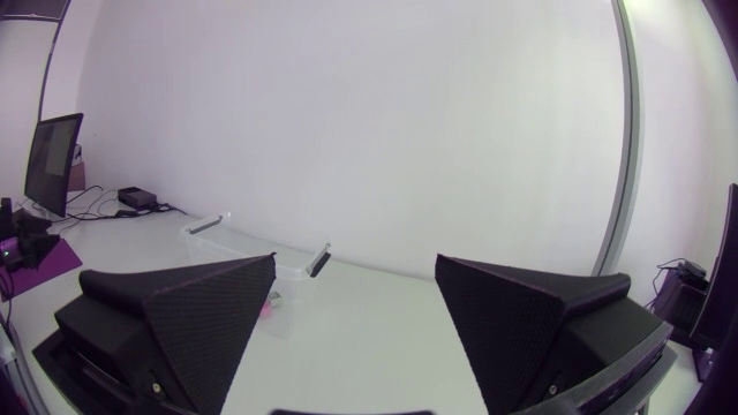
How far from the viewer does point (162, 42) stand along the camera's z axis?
2.856 ft

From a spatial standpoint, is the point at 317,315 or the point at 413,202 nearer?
the point at 317,315

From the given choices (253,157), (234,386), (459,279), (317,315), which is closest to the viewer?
(459,279)

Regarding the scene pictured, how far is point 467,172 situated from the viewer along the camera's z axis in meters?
0.715

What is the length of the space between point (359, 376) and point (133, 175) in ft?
4.802

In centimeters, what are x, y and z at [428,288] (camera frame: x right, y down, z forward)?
(20.5, 27.7, 71.6)

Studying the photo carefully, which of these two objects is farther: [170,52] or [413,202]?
[170,52]

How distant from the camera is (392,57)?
70.0 cm

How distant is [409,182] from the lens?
2.480ft

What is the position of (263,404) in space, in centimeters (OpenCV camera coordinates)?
(-14.2, 31.4, 27.9)

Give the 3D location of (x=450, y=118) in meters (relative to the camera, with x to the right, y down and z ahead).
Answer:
(0.263, -0.218, 0.699)

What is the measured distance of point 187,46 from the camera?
0.841 meters

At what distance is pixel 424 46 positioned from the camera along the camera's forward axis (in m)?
0.674

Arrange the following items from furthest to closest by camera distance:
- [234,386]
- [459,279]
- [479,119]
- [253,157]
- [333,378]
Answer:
[253,157] > [479,119] > [333,378] > [234,386] > [459,279]

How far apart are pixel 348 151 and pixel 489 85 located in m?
0.471

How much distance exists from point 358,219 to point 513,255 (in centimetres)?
52.0

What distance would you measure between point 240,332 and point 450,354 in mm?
525

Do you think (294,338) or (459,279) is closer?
(459,279)

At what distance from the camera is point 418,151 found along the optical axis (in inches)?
28.95

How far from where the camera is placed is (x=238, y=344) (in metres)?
0.068

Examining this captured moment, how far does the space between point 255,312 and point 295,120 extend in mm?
782

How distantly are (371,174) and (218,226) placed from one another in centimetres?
45.1

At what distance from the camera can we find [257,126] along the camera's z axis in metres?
0.827
